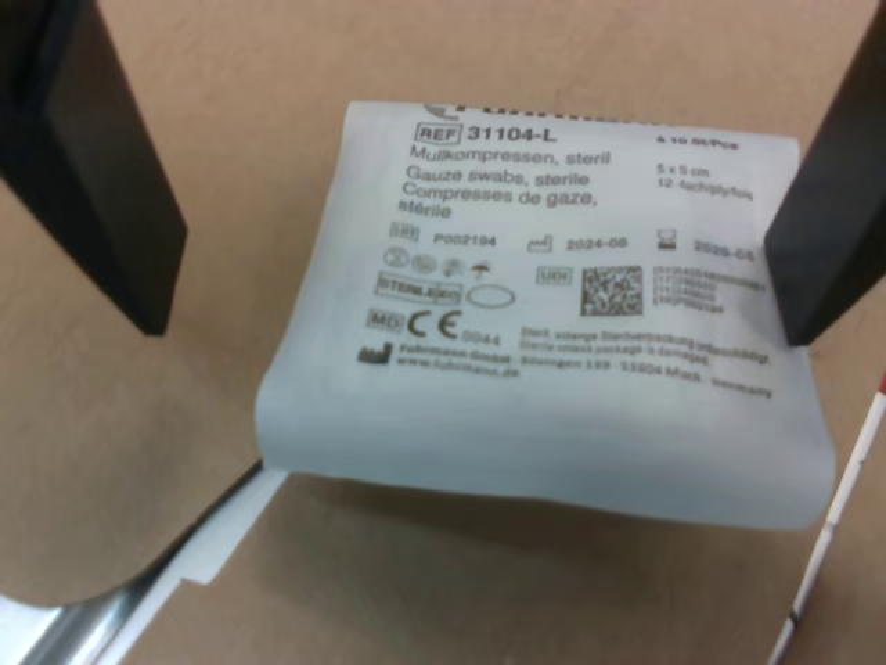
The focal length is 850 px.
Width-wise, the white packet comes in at 0.063 meters.
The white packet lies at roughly 0.111 meters from the camera.
